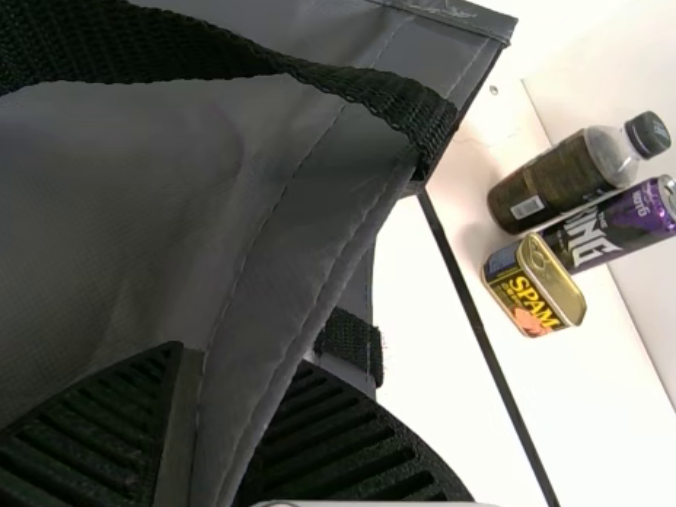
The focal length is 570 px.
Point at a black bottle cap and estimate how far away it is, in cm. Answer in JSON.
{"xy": [650, 136], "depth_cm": 49.0}
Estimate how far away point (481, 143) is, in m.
0.63
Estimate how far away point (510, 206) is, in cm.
58.0
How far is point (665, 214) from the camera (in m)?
0.49
